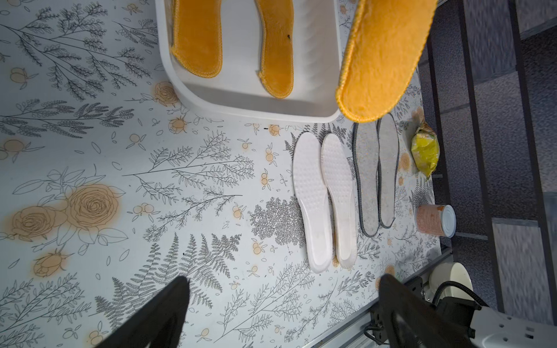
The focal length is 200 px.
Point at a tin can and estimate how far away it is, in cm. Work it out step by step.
Pixel: (435, 220)
Edge pixels: (435, 235), (436, 205)
Size in the image = √((436 − 435)² + (235 − 205)²) = 30 px
Physical size ≈ 7.0 cm
Depth = focal length × physical size ÷ size in the image = 200 × 7.0 ÷ 30 = 46.7 cm
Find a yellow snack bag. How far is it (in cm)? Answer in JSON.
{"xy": [424, 154], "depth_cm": 49.5}
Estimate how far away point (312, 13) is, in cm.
34.3
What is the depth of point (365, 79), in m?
0.14
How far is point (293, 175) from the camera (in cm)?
32.6
